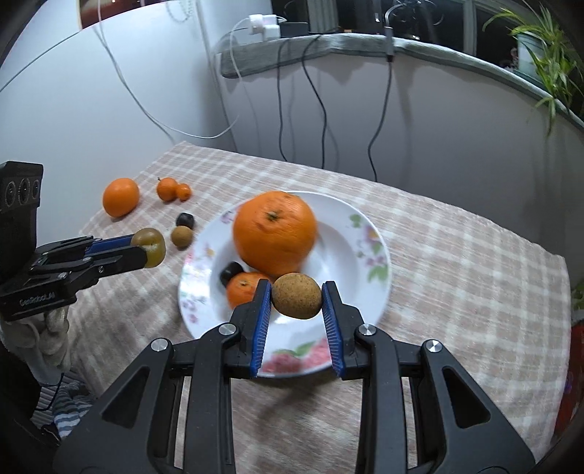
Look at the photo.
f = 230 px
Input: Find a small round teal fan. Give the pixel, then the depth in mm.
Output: Small round teal fan not visible
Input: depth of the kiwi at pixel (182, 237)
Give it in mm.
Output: 235
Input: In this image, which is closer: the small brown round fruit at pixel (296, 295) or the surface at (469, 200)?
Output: small brown round fruit at pixel (296, 295)
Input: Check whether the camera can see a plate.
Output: Yes
